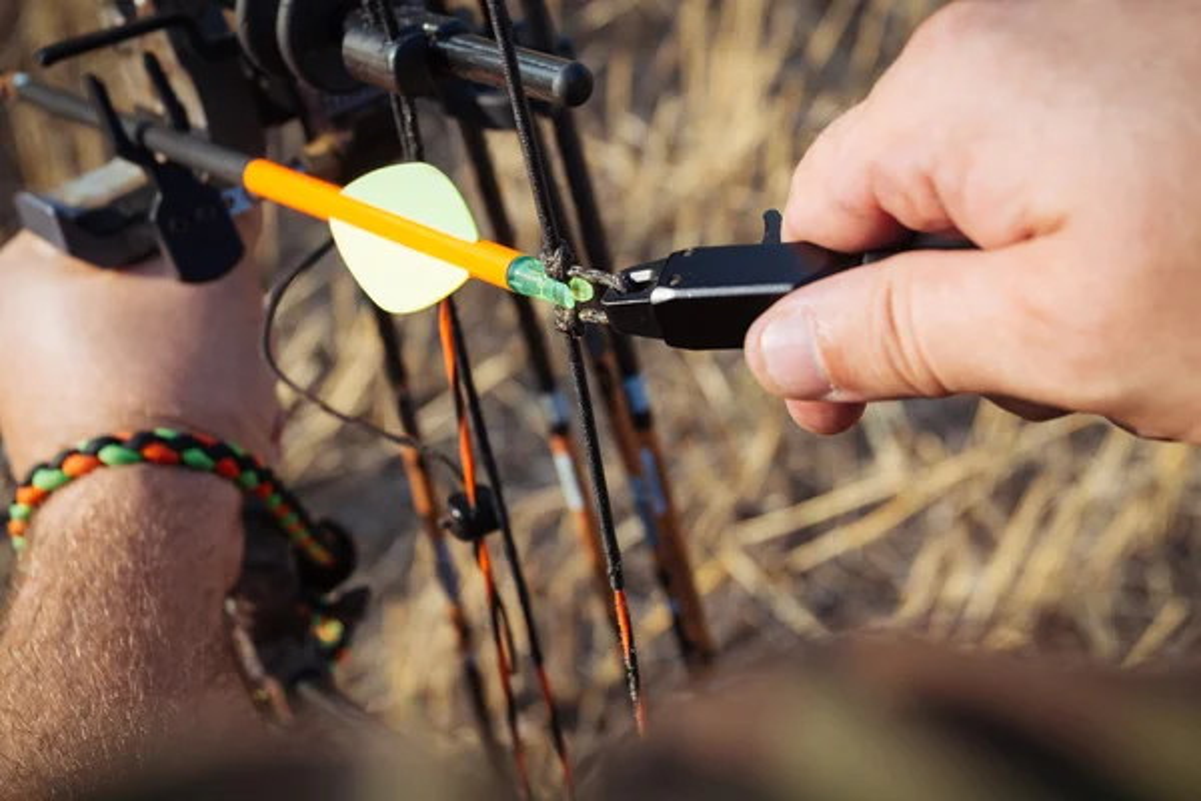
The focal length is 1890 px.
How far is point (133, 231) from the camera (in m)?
0.543
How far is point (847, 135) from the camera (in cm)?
40.7
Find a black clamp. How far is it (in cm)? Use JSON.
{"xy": [729, 287], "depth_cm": 40.3}
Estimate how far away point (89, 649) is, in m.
0.456
